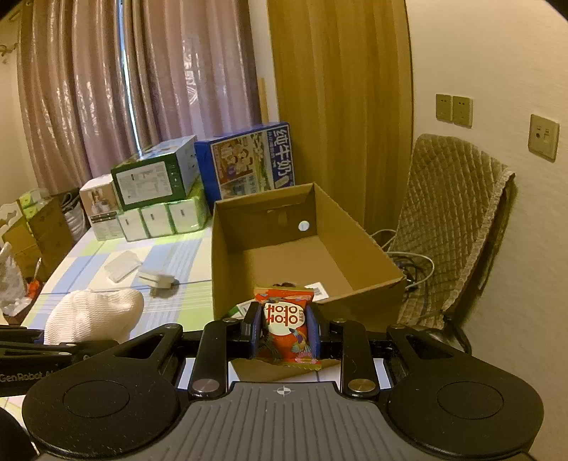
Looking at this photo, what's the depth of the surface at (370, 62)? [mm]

Its depth is about 713 millimeters.

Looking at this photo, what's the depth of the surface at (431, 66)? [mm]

Its depth is about 630 millimeters.

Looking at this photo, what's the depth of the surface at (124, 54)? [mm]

Its depth is about 1102 millimeters.

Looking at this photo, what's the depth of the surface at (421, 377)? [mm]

Its depth is about 56 millimeters.

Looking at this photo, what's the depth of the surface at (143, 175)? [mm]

Its depth is about 607 millimeters.

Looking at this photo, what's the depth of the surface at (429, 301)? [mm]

Its depth is about 782 millimeters.

